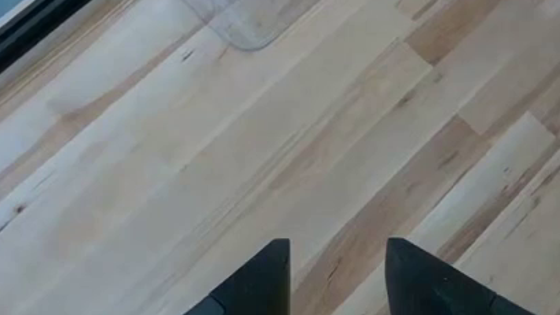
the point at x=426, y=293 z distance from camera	3 in
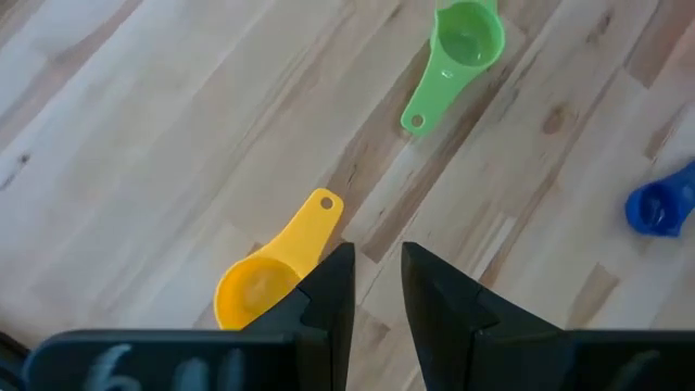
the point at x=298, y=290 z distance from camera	3 in
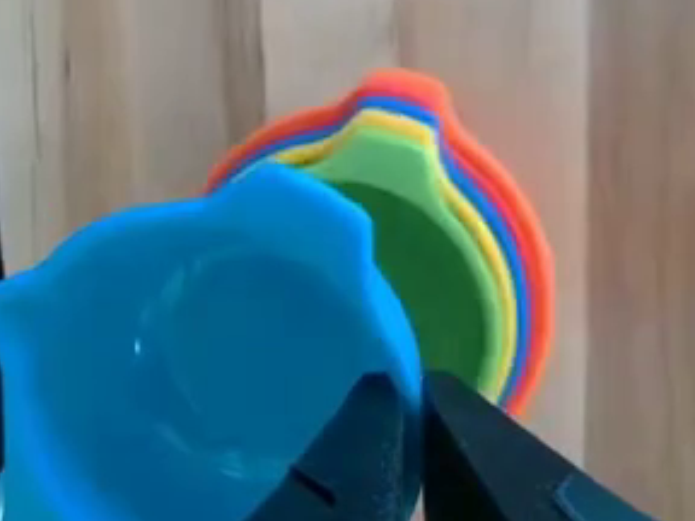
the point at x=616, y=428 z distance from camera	8 in
